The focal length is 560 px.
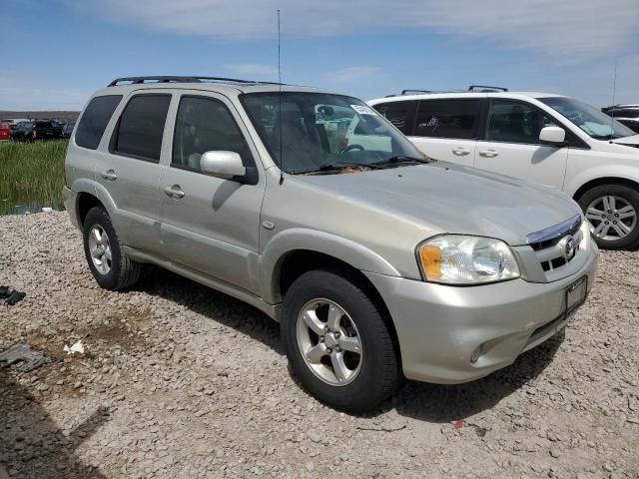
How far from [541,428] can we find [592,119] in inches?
204

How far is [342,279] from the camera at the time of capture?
9.76 ft

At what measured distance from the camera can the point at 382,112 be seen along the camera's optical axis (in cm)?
814

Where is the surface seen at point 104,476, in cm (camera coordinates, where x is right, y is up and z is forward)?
(-105, -116, 273)

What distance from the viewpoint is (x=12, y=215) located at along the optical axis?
953cm

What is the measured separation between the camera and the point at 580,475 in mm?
2684

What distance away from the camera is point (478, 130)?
725 cm

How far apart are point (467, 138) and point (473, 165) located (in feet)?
1.28

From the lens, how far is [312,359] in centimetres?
326

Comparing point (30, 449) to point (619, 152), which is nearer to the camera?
point (30, 449)

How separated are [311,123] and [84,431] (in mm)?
2384

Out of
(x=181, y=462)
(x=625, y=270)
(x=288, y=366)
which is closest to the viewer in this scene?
(x=181, y=462)

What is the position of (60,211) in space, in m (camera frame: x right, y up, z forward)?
(-4.53, 0.50, 9.77)

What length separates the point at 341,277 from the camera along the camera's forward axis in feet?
9.84

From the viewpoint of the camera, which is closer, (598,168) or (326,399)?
(326,399)

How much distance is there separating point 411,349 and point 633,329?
2.42 meters

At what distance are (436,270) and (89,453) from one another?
2009 millimetres

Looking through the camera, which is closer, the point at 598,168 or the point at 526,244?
the point at 526,244

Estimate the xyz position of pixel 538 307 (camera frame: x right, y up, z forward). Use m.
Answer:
(1.10, -0.34, 2.81)

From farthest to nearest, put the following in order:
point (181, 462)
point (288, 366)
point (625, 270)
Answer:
point (625, 270) > point (288, 366) > point (181, 462)

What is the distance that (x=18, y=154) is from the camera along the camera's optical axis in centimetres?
1592

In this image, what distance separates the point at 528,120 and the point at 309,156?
432 cm

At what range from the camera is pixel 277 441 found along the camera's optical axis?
9.84ft
